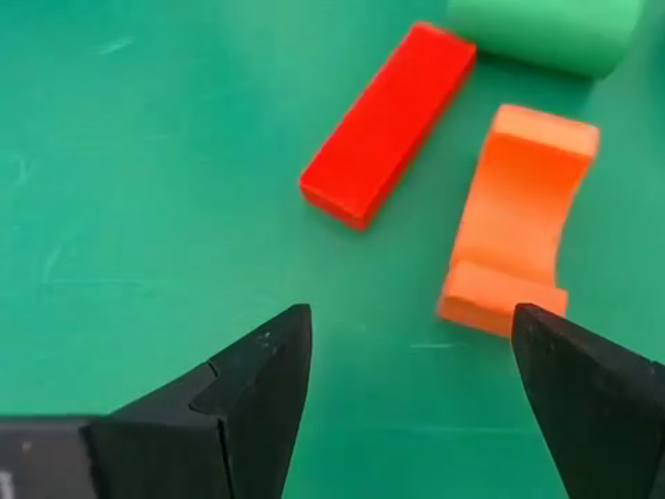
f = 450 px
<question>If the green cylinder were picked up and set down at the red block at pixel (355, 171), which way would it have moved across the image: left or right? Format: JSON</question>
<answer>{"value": "left"}</answer>
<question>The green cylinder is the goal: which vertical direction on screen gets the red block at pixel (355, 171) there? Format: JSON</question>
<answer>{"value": "up"}</answer>
